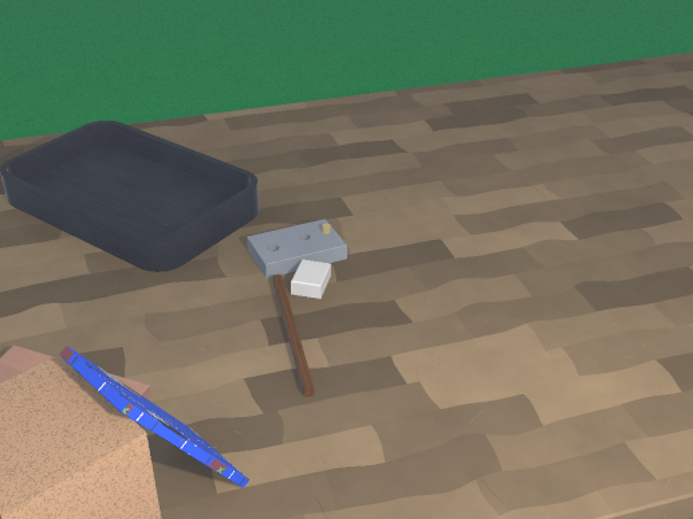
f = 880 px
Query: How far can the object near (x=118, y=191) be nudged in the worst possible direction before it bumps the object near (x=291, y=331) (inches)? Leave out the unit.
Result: 3.6
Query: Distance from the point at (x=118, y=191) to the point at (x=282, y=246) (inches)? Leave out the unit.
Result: 8.9
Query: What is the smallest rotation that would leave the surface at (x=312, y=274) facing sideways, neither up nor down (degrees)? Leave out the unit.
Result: 90
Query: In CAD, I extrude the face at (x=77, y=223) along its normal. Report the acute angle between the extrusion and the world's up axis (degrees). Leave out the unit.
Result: 90
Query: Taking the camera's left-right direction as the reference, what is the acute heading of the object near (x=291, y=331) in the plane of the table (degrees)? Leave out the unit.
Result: 77
